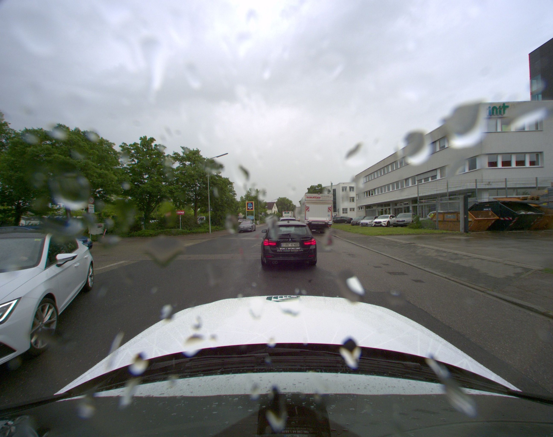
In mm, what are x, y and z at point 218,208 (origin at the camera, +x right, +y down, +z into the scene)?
(-9175, -1345, 30681)

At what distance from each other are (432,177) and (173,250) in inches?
1422

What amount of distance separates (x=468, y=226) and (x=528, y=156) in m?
20.7

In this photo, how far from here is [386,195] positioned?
4057 centimetres

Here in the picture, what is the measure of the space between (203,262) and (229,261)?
985 millimetres

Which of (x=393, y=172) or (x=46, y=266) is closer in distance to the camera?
(x=46, y=266)

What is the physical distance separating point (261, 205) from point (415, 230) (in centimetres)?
5588

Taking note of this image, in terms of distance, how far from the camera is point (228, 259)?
316 inches

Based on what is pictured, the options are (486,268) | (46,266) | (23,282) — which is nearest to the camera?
(23,282)

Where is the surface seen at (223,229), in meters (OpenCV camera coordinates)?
(-7.95, 1.64, 29.19)

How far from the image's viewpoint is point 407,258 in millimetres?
7839

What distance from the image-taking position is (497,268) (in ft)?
19.0

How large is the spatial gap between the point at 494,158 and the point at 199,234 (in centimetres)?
3501

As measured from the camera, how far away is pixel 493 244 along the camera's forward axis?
8939 mm

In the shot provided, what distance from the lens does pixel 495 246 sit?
27.8ft

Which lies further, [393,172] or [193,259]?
[393,172]

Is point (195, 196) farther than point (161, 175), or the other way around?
point (195, 196)

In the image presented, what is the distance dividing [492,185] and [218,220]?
31.3m

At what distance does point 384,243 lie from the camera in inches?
459

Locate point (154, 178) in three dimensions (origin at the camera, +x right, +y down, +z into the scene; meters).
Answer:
(-12.23, -3.74, 20.14)

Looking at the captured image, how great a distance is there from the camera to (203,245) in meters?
12.6

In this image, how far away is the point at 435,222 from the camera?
16686 millimetres

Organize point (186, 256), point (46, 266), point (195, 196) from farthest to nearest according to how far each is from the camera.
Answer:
1. point (195, 196)
2. point (186, 256)
3. point (46, 266)
